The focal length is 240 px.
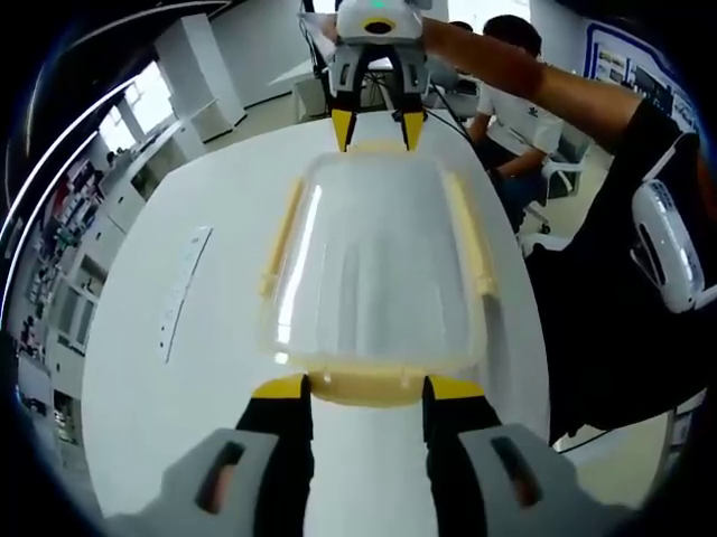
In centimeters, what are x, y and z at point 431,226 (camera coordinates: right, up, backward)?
(7.9, 4.8, -26.6)

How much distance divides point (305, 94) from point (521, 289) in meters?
2.858

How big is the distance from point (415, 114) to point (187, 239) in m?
0.521

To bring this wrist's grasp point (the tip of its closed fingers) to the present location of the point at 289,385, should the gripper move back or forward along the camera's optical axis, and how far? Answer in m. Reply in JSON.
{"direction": "back", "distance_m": 0.030}

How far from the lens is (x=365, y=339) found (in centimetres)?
22.1

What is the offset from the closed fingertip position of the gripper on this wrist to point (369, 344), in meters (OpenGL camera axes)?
(0.007, -0.023, -0.094)

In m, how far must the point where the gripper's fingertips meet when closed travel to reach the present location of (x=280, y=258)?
0.088

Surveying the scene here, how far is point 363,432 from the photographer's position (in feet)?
0.683

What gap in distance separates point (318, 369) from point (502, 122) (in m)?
1.136

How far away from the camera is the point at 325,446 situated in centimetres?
20.2

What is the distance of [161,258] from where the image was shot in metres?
0.419

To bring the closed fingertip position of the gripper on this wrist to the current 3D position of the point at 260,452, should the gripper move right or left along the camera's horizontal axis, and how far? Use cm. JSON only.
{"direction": "left", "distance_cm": 2.8}

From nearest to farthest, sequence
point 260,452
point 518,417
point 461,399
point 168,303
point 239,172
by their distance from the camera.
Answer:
point 260,452 → point 461,399 → point 518,417 → point 168,303 → point 239,172

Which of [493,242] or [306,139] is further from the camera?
[306,139]

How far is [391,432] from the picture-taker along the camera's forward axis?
20.4 cm

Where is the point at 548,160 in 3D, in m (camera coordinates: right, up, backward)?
(0.735, 0.427, -0.655)

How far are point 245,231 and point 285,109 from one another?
3.762 meters

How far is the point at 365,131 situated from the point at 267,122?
126.76 inches

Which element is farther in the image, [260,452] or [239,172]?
[239,172]

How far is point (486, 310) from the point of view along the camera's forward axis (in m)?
0.258

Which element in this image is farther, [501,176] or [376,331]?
[501,176]

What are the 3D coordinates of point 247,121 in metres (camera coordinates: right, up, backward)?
(-2.038, 2.539, -3.154)

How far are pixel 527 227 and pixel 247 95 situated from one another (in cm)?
516.8

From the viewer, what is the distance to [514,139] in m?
0.750

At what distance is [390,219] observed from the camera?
273mm

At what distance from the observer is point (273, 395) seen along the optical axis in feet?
0.280

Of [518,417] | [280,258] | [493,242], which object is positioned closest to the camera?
[280,258]
